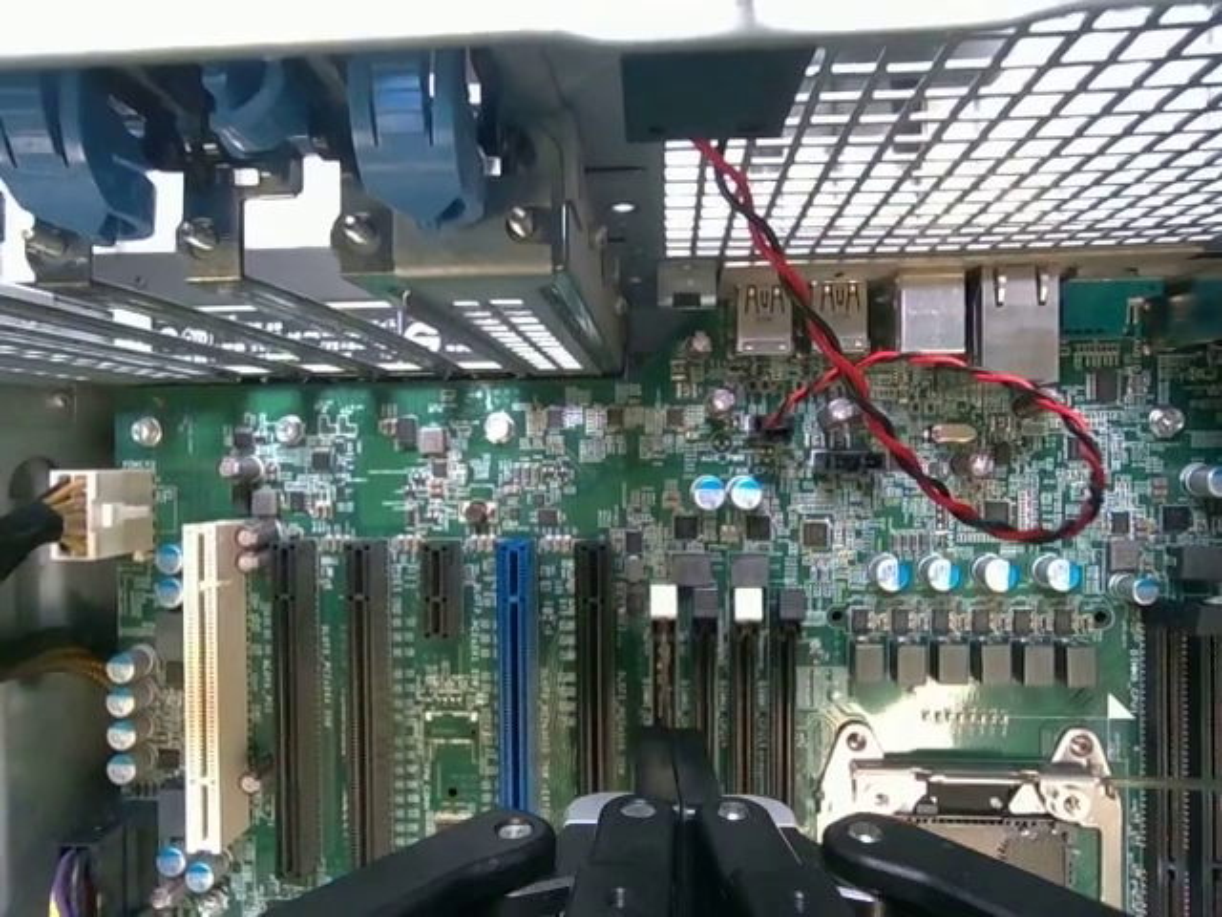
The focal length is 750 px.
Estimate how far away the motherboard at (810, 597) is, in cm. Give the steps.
Physical span ≈ 28.6 cm
Edges: (120, 599), (1190, 596)
Apparent span = √((1190 - 120)² + (599 - 596)²) = 1070 px
Distance = focal length · physical span / apparent span = 750 · 28.6 / 1070 = 20.0 cm
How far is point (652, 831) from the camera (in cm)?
9.4
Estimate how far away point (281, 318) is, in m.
0.13
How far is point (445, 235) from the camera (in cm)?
9.0
